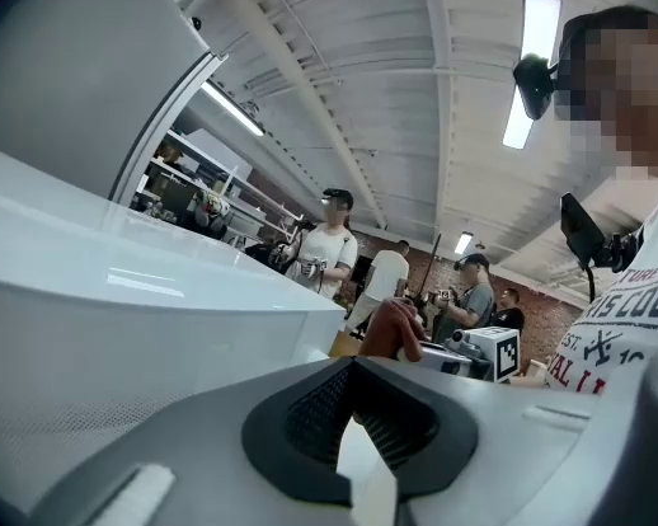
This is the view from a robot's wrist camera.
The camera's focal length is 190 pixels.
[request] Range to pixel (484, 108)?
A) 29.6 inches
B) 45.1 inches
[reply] B
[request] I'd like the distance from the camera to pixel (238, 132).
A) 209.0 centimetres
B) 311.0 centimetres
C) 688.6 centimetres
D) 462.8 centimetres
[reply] B
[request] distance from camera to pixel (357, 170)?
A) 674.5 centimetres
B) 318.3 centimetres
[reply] B
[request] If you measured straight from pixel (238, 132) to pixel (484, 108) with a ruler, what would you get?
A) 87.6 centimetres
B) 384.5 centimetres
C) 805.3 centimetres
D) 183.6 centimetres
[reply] B
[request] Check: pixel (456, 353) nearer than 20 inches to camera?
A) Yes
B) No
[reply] A
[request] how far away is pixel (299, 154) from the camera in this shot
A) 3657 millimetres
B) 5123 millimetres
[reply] A
